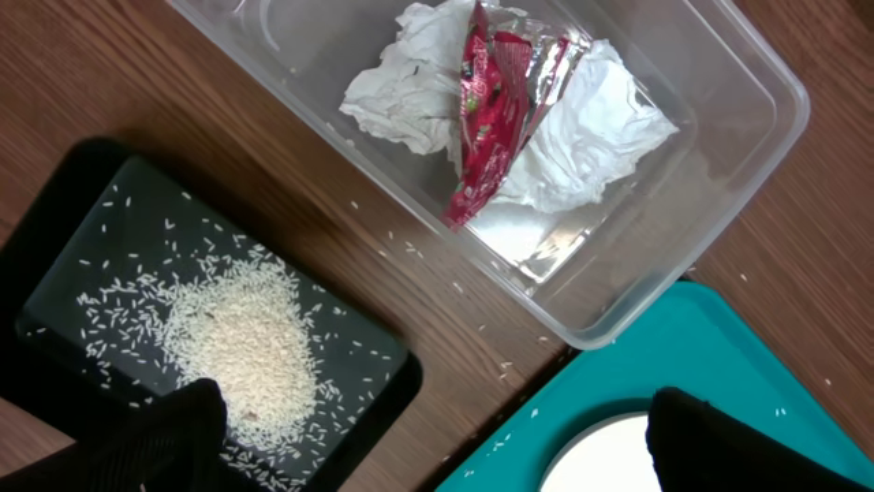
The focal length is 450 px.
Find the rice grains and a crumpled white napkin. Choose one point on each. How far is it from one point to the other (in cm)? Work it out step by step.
Rice grains: pixel (247, 343), depth: about 33.3 cm
Crumpled white napkin: pixel (587, 137), depth: about 30.9 cm
Difference in the image plane: about 28.9 cm
Depth difference = 33.3 - 30.9 = 2.4 cm
Distance = sqrt(difference in the image plane^2 + depth difference^2) = sqrt(28.9^2 + 2.4^2) = 29.0 cm
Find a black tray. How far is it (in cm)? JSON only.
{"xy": [82, 220], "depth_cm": 31.1}
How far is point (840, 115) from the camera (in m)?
0.35
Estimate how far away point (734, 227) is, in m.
0.35
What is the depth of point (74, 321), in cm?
32.1
